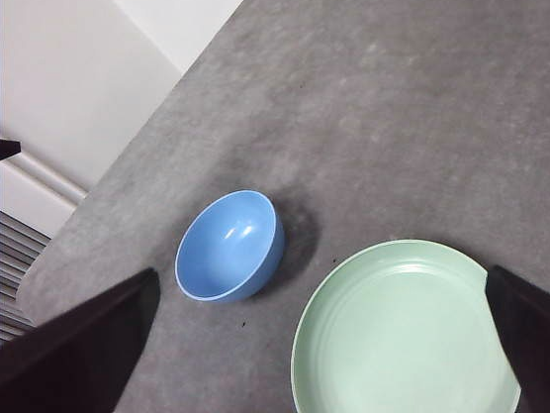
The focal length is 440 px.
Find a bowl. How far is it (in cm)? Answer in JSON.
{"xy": [230, 246], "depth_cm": 55.8}
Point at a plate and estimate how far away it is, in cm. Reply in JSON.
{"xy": [404, 329], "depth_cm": 40.3}
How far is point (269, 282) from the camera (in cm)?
50.9
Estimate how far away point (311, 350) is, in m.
0.422
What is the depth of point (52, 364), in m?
0.082
